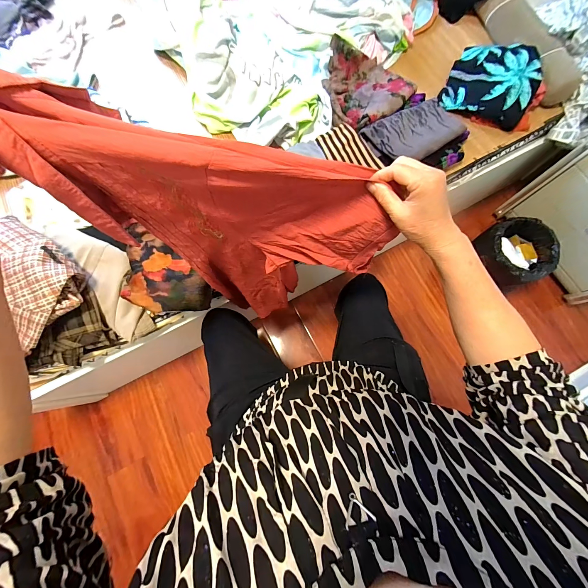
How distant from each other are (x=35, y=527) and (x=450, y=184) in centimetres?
107.2

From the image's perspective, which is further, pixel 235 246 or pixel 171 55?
pixel 171 55

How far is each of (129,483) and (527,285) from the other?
1698 mm

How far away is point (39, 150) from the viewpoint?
0.230 meters

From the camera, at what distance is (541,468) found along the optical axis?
213mm

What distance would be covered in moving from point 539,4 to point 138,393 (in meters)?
2.004

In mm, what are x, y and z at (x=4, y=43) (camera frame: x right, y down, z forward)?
(-933, -806, 882)

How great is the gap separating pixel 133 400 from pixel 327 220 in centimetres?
106.1

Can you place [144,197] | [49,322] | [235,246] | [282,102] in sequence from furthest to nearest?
[282,102] > [49,322] > [235,246] > [144,197]

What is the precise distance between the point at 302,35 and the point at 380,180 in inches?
33.28

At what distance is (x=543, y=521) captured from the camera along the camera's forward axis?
18.7cm

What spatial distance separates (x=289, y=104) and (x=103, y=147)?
75.4 cm

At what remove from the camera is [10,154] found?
22.0 centimetres

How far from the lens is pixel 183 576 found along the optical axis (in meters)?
0.192

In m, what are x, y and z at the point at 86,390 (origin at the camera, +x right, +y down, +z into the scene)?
(-0.744, 0.346, 0.981)

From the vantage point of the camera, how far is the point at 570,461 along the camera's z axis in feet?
0.717

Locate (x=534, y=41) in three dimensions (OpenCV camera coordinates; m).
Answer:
(0.748, -0.786, 0.853)

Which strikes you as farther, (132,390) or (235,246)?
(132,390)

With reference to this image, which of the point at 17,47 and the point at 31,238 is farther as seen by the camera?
the point at 17,47

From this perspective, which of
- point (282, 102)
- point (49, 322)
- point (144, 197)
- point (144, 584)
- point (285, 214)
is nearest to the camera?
point (144, 584)

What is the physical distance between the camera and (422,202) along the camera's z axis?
0.312 m

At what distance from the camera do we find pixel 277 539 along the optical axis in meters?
0.208

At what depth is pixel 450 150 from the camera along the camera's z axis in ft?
2.588
